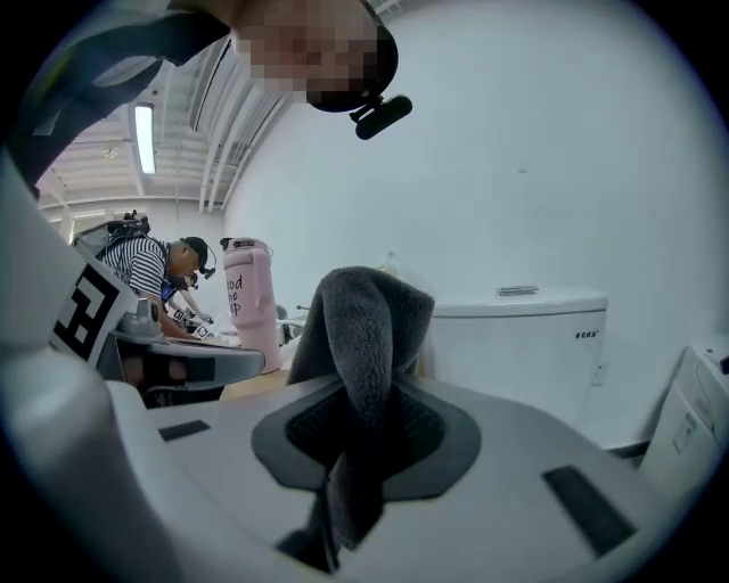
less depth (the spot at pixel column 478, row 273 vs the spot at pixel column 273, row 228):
The spot at pixel column 478, row 273.
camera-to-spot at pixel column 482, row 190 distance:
15.0in.
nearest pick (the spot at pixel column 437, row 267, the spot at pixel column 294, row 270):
The spot at pixel column 437, row 267.
